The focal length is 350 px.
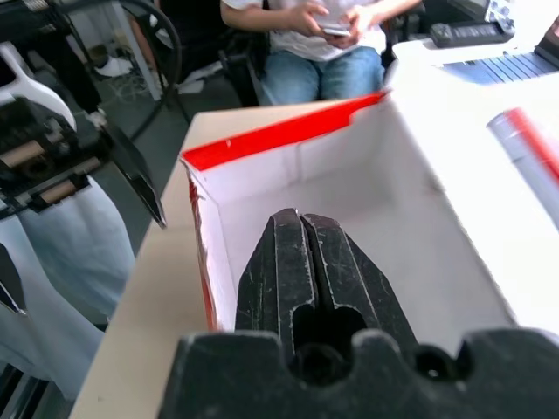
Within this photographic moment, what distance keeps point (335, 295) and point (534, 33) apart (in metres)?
1.059

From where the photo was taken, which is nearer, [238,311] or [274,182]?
[238,311]

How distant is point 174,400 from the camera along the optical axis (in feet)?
0.147

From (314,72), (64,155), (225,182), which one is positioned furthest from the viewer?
(314,72)

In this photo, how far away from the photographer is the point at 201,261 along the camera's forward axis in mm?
192

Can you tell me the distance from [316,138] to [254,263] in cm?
23.7

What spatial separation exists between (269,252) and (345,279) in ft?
0.053

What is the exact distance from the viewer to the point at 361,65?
0.951 metres

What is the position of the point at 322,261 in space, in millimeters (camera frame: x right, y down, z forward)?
(9, 10, 68)

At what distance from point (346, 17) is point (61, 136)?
2.748ft

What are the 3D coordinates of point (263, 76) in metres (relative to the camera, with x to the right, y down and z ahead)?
(-0.038, -0.391, 1.000)

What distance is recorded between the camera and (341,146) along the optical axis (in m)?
0.305

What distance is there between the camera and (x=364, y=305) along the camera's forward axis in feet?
0.198

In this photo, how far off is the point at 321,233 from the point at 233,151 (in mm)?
211

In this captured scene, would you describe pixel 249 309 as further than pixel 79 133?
No

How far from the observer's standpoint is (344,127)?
11.48 inches

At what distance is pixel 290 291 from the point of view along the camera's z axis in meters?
0.061

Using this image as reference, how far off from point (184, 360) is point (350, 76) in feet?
3.294

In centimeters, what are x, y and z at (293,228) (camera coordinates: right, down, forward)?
(0.4, 0.4, 7.7)

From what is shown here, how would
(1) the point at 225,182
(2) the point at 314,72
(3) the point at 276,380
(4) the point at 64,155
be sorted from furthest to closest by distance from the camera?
(2) the point at 314,72 → (1) the point at 225,182 → (4) the point at 64,155 → (3) the point at 276,380

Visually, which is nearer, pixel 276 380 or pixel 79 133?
pixel 276 380

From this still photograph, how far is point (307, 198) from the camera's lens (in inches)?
11.60

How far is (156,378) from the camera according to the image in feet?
0.848
